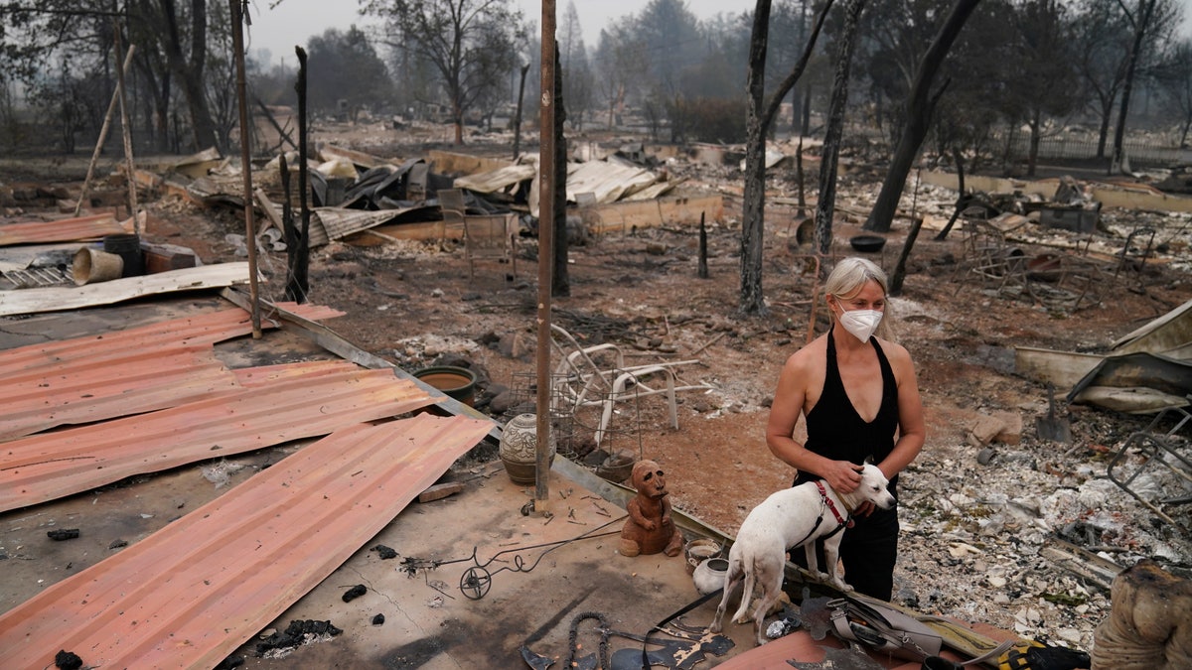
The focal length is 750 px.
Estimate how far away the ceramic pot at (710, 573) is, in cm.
335.4
